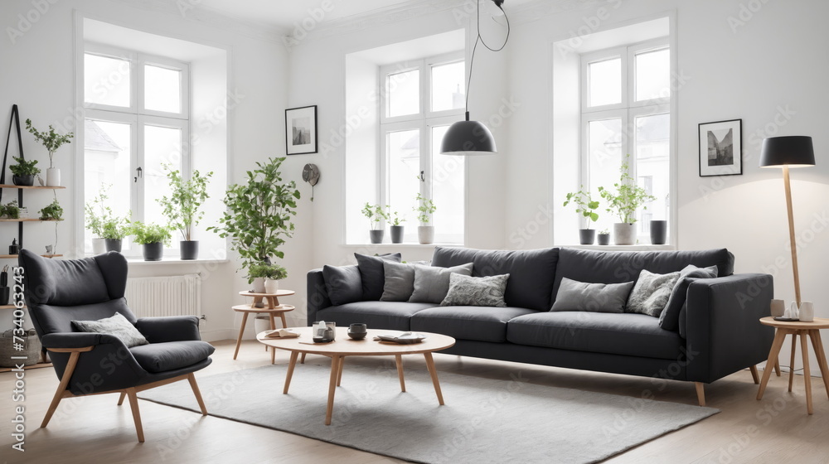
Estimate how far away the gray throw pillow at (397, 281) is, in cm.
565.2
